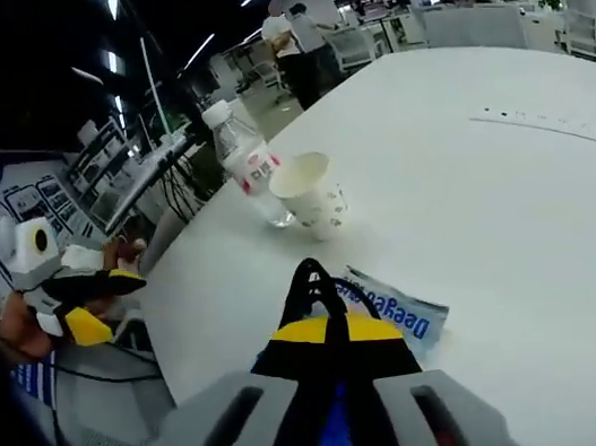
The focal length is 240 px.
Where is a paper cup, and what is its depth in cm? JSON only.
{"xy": [314, 182], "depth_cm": 20.9}
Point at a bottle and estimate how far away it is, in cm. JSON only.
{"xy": [244, 154], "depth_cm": 24.3}
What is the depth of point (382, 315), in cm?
16.7
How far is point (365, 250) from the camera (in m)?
0.239
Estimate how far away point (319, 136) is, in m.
0.477
